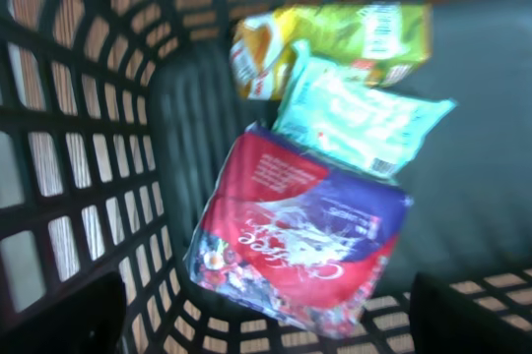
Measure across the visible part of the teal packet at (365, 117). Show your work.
Physical span ≈ 11.5 cm
Edge pixels: (287, 86), (422, 141)
Span in the image = √((422 − 287)² + (141 − 86)²) = 146 px
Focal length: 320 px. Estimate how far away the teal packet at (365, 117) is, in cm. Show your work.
Depth = focal length × physical span / span in the image = 320 × 11.5 / 146 = 25.2 cm
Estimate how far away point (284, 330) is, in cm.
24.6
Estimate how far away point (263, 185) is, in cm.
22.1
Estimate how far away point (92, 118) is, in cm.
16.7
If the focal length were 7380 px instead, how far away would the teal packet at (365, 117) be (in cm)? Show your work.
Depth = focal length × physical span / span in the image = 7380 × 11.5 / 146 = 581.3 cm
